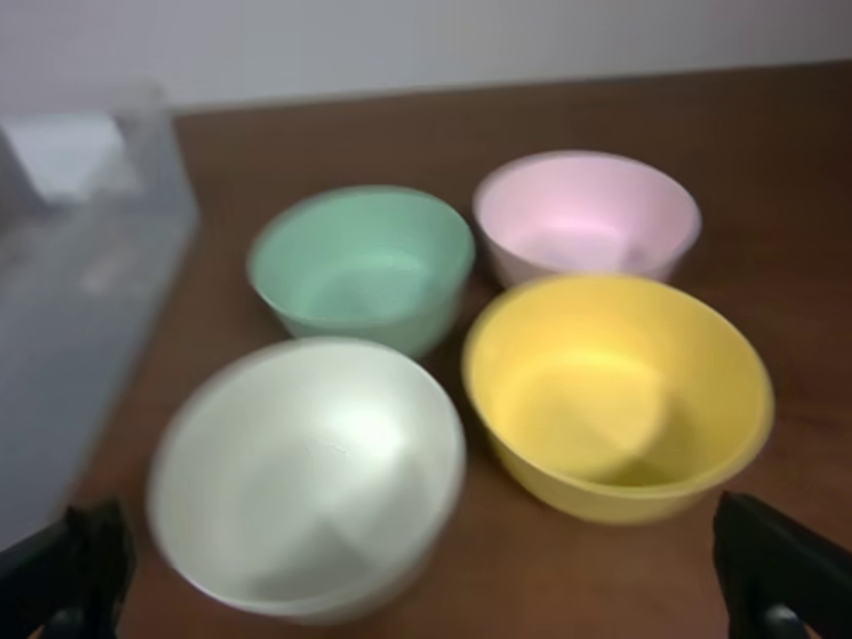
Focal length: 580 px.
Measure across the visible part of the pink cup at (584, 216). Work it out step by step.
Actual size ≈ 12.1 cm
Endpoints: (478, 221), (698, 211)
Size in pixels = √((698 − 478)² + (221 − 211)²) = 220 px
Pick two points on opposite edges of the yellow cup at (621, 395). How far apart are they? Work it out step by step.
Actual size ≈ 11.8 cm
Endpoints: (545, 278), (690, 502)
Size in pixels = √((690 − 545)² + (502 − 278)²) = 267 px
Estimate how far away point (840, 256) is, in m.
0.346
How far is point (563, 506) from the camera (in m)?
0.237
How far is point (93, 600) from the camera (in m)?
0.087
